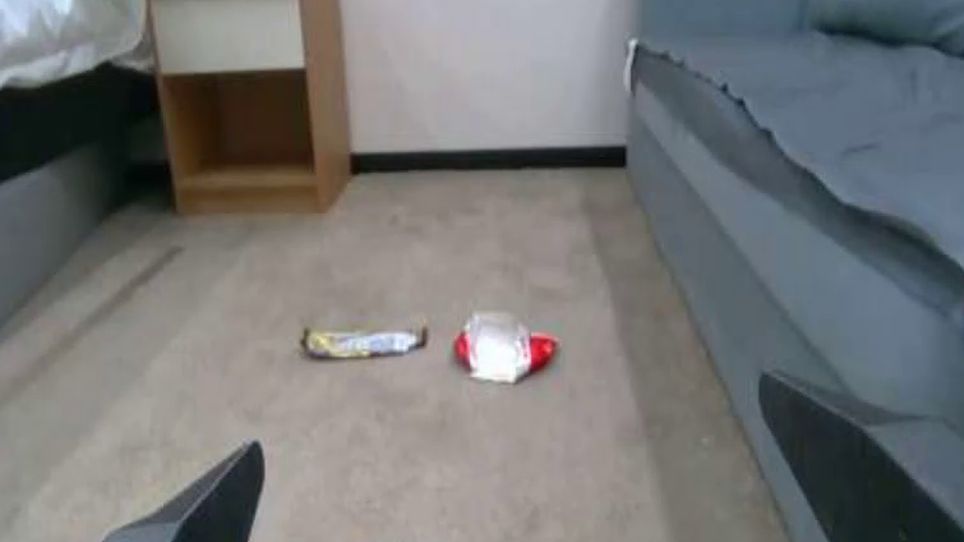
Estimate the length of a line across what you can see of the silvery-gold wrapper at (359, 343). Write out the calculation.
True span ≈ 20.1 cm
Endpoints: (300, 344), (425, 342)
Span in the image = sqrt((425 - 300)^2 + (344 - 342)^2) = 125 px
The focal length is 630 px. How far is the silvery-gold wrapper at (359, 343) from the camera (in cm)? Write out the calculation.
Distance from the camera = focal length * true span / span in the image = 630 * 20.1 / 125 = 101.3 cm
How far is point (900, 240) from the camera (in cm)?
41.9
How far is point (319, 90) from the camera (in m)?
1.577
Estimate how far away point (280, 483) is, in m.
0.759
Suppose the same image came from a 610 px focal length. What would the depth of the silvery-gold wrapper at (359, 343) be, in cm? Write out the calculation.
Distance from the camera = focal length * true span / span in the image = 610 * 20.1 / 125 = 98.1 cm
